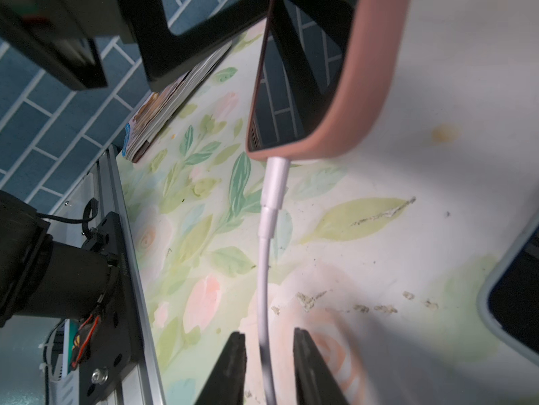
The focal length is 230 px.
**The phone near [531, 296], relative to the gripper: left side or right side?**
right

